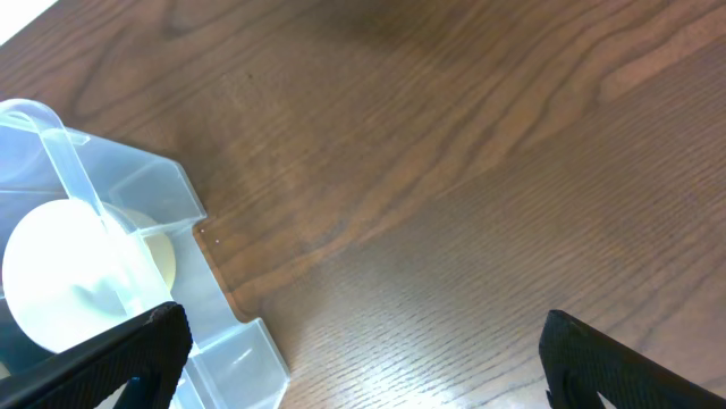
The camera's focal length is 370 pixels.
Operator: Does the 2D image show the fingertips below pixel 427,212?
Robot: yes
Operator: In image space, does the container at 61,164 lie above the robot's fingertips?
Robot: yes
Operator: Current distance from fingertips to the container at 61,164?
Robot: 21 centimeters
